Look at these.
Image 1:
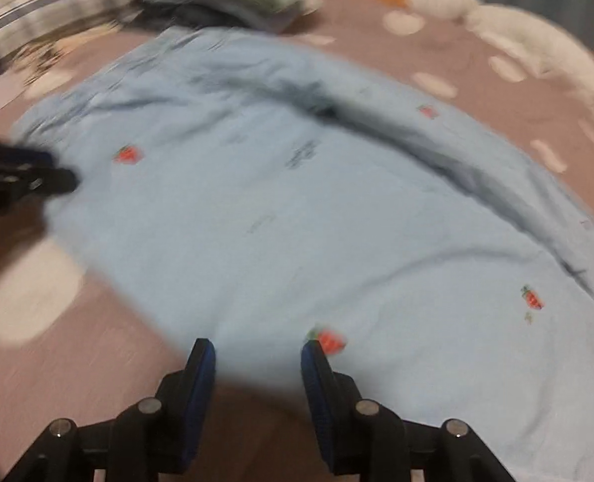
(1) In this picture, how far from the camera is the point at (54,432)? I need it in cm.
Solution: 4.9 cm
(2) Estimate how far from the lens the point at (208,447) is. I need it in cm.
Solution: 10.0 cm
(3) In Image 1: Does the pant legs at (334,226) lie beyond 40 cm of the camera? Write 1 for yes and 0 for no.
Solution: 0
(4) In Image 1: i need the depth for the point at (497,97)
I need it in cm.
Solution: 38.3 cm
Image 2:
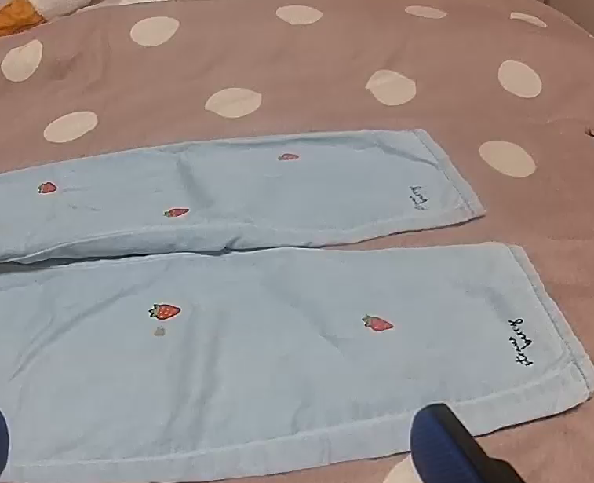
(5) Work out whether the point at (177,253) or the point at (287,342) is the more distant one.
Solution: the point at (177,253)
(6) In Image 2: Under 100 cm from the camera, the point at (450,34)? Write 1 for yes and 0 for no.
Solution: 1
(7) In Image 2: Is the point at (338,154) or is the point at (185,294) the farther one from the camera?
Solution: the point at (338,154)
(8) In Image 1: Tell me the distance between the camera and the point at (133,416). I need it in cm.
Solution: 6.2 cm
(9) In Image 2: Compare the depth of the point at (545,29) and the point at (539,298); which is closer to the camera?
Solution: the point at (539,298)
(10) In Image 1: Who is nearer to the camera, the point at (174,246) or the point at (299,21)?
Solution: the point at (174,246)
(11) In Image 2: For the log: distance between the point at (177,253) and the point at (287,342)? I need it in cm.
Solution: 11.8 cm
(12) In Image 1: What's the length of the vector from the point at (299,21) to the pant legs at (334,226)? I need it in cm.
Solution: 45.5 cm
